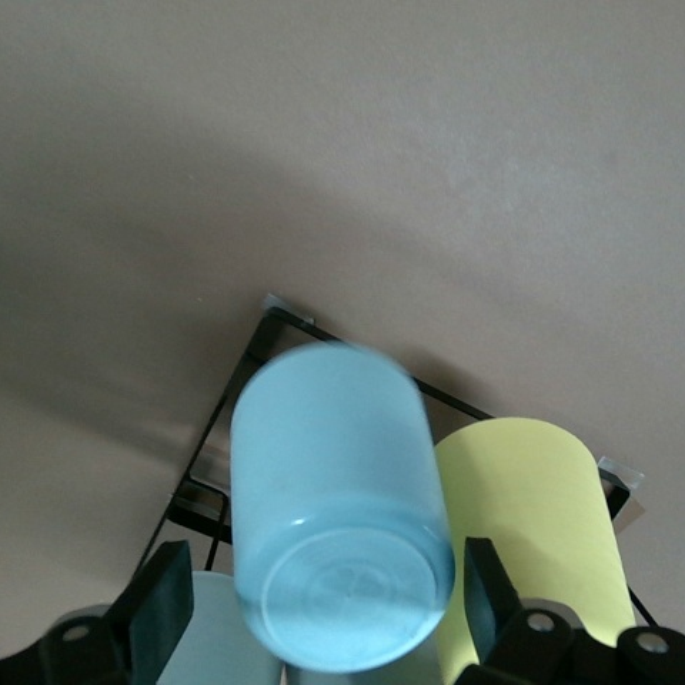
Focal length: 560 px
To line up with the yellow cup located at (531, 514), the gripper must shift right.
Before approaching the light blue cup located at (338, 514), the arm must first move 0.4 cm right and 2.1 cm up.
In the wrist camera image, the vertical offset of the yellow cup located at (531, 514) from the gripper's pointing line is 0.9 cm up.
Moving straight along its axis, the tool tip reaches the level of the yellow cup located at (531, 514) after 1.2 cm.
